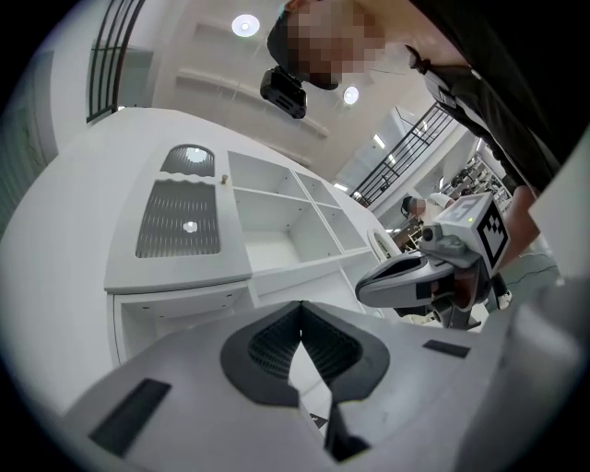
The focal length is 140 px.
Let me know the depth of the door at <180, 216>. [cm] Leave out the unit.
28

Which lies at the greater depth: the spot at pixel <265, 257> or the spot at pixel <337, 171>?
spot at pixel <337, 171>

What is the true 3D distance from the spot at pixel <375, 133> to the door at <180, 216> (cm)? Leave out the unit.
560

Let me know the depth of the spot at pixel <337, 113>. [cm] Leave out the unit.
387

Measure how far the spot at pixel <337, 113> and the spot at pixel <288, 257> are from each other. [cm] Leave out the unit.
560

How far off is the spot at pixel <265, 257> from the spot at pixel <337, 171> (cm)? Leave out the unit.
537

